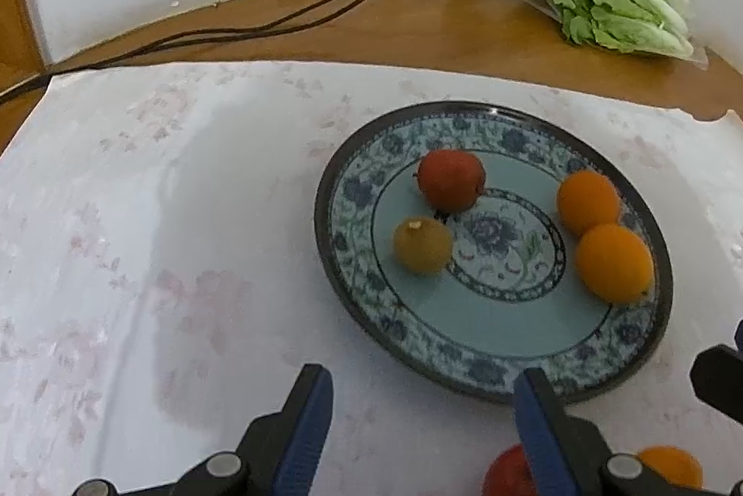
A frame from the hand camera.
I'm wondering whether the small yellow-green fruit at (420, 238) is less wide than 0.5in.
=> No
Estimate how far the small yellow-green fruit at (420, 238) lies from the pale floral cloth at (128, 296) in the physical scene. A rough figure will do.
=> Roughly 5in
